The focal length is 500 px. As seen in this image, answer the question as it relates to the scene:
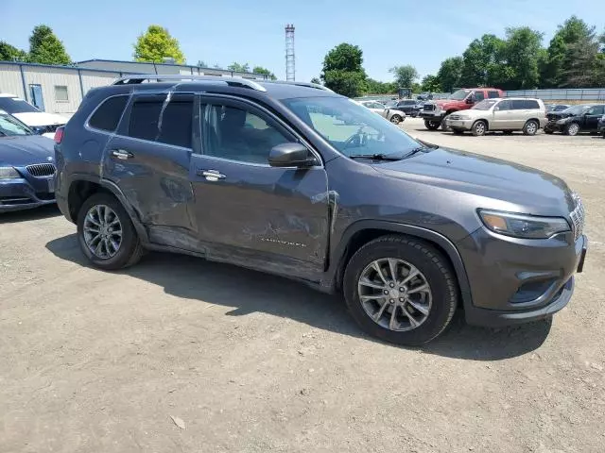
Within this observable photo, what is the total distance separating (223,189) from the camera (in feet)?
12.9

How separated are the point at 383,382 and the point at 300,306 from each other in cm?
121

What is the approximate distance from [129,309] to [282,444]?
6.73 feet

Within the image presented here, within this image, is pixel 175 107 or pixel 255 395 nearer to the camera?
pixel 255 395

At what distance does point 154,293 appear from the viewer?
4.36m

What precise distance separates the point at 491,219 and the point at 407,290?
715mm

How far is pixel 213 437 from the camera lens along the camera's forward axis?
2582 millimetres

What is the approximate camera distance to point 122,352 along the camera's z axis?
11.2 feet

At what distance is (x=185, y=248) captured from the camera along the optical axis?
4.38 meters

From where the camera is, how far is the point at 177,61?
7250cm

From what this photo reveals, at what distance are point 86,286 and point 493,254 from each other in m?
3.51

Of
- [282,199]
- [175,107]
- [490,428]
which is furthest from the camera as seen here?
[175,107]

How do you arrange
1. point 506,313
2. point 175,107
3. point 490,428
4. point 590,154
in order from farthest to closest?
point 590,154 → point 175,107 → point 506,313 → point 490,428

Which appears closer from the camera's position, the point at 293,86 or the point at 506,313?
the point at 506,313

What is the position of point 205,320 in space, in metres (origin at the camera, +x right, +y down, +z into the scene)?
(-0.75, 0.73, 3.84)

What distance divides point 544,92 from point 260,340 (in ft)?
209

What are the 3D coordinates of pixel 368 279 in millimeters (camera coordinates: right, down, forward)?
(457, 372, 3447)

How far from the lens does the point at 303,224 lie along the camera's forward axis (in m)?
3.61

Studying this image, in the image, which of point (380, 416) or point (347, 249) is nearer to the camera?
point (380, 416)

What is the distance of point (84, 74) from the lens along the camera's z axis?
33.6 metres

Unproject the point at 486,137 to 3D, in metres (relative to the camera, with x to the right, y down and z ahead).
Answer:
(7.98, -3.88, 21.48)

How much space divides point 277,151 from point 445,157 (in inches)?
56.5

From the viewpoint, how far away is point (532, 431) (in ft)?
8.57
